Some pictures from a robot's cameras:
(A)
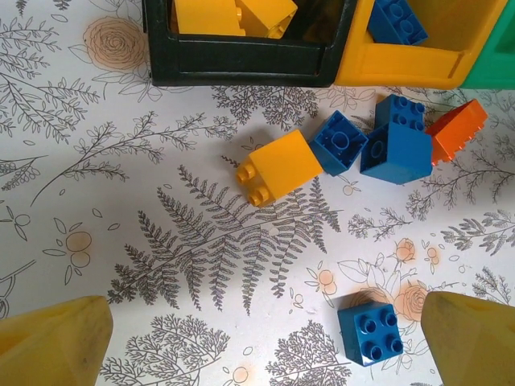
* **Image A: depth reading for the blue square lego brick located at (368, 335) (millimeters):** 196
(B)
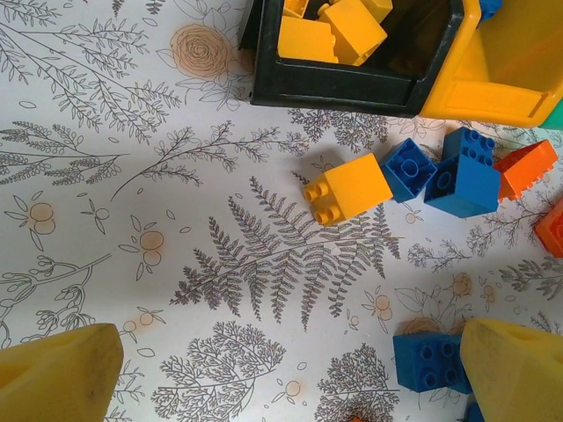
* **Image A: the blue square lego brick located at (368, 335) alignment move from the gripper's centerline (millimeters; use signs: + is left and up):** [-66, -94]
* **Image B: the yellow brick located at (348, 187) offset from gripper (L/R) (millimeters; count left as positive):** -36
